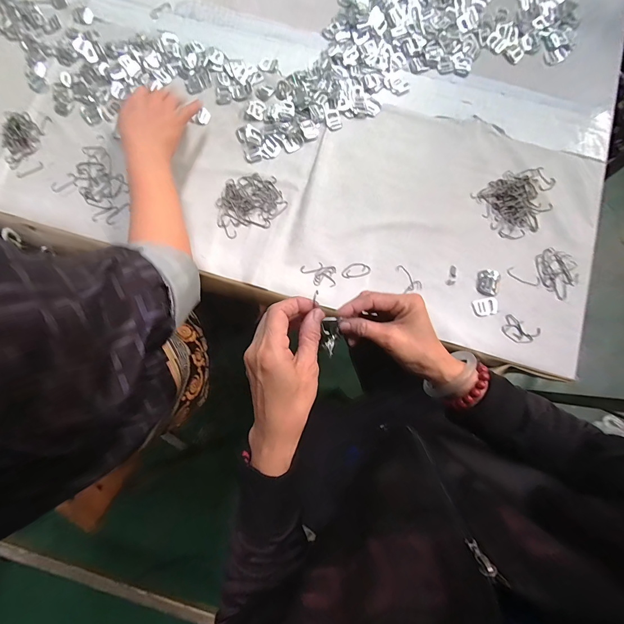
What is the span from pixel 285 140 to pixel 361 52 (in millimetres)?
209

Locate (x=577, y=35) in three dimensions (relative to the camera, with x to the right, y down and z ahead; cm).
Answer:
(45.2, -47.1, 53.2)

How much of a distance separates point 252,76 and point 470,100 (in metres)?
0.377

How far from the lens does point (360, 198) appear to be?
49.9cm

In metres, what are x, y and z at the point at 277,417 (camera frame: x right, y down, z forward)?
(-0.027, 0.085, 0.252)

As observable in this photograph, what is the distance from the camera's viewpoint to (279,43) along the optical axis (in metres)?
0.560

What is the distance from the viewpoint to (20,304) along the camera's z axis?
7.46 inches

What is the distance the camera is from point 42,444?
0.759ft

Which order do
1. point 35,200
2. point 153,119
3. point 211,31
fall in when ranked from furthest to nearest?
point 211,31 > point 35,200 > point 153,119

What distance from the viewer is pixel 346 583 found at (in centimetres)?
21.1

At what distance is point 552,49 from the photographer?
541mm

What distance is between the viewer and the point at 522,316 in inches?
18.35

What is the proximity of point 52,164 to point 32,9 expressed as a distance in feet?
1.099

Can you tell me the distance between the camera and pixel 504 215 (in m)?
0.492

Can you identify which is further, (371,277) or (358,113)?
(358,113)

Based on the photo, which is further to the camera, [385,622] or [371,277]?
[371,277]

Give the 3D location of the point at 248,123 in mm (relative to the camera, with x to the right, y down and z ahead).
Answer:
(-107, -317, 527)

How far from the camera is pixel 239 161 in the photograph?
51.6 cm

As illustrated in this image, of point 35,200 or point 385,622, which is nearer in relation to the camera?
point 385,622

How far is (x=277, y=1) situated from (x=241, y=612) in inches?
35.23

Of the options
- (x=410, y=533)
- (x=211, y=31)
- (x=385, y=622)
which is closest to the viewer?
(x=385, y=622)

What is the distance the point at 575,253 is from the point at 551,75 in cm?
32.7

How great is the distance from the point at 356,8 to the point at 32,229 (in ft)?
2.205
